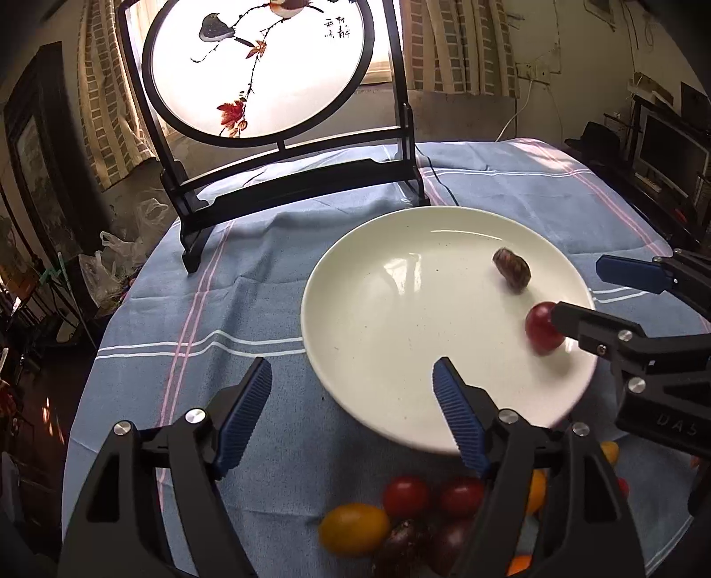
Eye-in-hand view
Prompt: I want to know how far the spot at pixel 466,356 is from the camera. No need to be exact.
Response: 195 mm.

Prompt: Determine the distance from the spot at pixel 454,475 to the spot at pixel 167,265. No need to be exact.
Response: 447 mm.

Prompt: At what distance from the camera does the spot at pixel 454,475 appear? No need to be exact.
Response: 140 mm.

